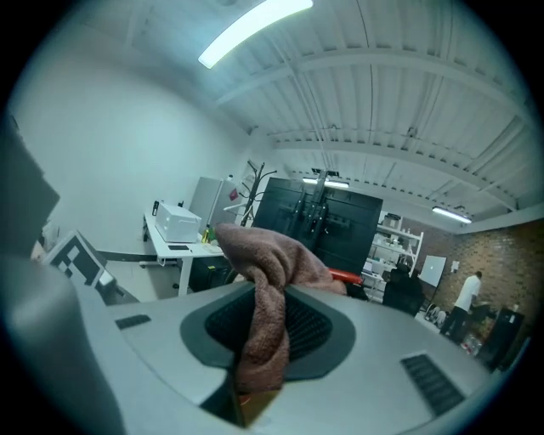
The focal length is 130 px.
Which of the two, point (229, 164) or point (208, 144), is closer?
point (208, 144)

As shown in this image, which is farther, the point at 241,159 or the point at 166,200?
the point at 241,159

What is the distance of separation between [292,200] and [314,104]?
4.862 feet

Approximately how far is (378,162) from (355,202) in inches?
79.19

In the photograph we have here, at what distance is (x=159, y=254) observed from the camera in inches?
27.88

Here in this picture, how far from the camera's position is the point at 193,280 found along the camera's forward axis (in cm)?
140.0

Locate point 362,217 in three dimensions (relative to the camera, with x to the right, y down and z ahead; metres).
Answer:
(0.765, 0.013, 0.937)

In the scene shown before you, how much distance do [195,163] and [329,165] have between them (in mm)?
2932

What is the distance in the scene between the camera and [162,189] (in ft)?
4.765

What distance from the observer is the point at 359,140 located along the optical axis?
174.3 cm

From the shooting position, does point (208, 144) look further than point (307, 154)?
No

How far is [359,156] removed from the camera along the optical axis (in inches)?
85.22

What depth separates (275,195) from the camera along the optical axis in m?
1.383

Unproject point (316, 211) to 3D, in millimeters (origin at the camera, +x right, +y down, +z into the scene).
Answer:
(388, -30, 1050)

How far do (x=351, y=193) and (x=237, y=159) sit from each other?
6.711 ft

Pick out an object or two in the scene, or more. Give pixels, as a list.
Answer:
- red lever (350, 276)
- cloth (263, 281)

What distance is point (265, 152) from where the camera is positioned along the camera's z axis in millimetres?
2664

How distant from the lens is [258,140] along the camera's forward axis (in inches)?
95.69
